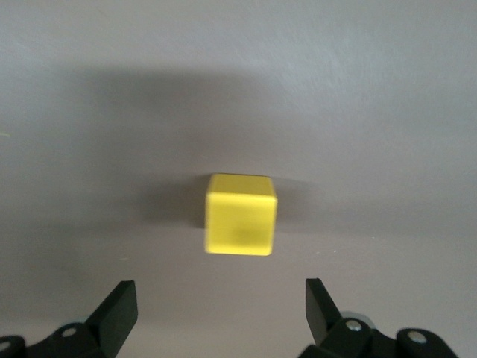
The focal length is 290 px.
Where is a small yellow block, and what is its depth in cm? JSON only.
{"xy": [241, 201], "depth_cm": 20.7}
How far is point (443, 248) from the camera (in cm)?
26.8
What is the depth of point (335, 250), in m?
0.271
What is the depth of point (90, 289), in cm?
28.7
